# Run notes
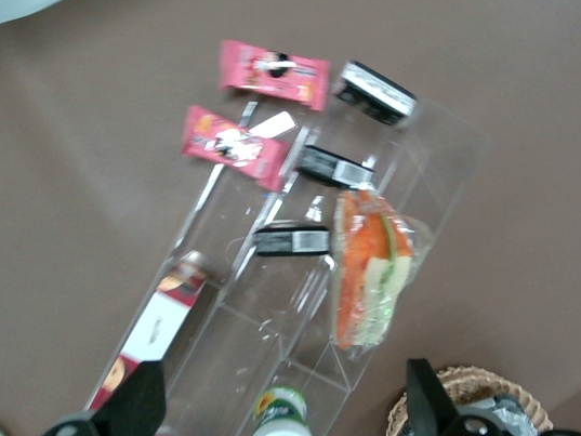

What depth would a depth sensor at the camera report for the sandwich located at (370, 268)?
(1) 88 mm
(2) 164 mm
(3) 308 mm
3
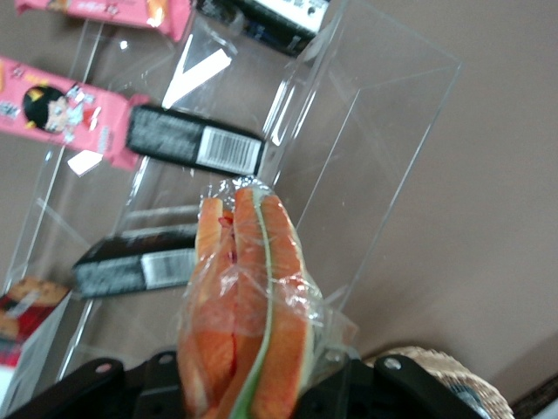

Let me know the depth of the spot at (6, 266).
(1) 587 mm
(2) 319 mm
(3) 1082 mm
2
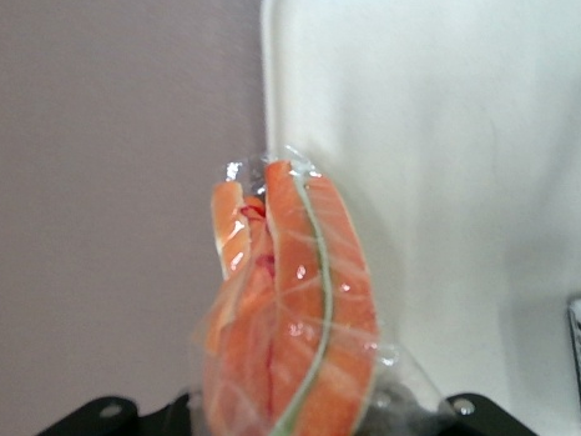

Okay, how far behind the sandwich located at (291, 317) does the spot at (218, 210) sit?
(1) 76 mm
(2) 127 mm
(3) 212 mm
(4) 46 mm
4
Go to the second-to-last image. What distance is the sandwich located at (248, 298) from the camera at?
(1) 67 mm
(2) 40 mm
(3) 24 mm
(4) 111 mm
4
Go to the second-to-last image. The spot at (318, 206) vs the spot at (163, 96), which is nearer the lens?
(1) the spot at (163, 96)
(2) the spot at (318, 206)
1
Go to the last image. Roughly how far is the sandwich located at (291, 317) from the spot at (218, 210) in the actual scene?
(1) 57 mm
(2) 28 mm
1
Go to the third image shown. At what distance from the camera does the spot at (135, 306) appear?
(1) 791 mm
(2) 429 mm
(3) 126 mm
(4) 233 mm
4
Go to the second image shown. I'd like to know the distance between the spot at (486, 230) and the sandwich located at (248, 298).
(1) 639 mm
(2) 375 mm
2
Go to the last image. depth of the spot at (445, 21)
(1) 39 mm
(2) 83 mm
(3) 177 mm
3
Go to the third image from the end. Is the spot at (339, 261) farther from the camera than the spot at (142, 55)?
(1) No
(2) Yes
1
